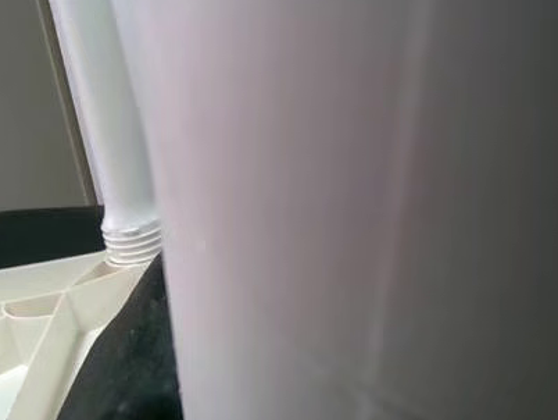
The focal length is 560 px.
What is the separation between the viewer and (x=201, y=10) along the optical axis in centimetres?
8.6

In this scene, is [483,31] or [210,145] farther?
[210,145]

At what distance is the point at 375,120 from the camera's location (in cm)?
6.1

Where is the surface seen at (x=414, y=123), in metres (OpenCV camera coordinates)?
(0.014, -0.009, 0.057)

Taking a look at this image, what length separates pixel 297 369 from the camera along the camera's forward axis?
2.77 inches

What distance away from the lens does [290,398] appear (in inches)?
2.79

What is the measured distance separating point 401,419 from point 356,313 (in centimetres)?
1.2

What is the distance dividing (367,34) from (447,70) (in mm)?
11

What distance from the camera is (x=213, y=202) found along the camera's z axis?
0.279 feet

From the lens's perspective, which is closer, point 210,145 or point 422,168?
point 422,168

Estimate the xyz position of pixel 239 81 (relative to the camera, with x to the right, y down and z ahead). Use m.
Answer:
(-0.006, -0.018, 0.080)

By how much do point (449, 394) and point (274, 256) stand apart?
2.7cm

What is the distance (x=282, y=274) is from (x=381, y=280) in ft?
0.048

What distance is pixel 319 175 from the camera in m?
0.068

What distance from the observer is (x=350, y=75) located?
0.064m

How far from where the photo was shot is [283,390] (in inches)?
2.82

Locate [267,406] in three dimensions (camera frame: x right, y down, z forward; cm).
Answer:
(-0.1, 2.5, 7.3)

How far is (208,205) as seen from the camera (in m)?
0.086

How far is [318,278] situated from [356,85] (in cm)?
2.4

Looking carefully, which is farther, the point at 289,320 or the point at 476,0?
the point at 289,320
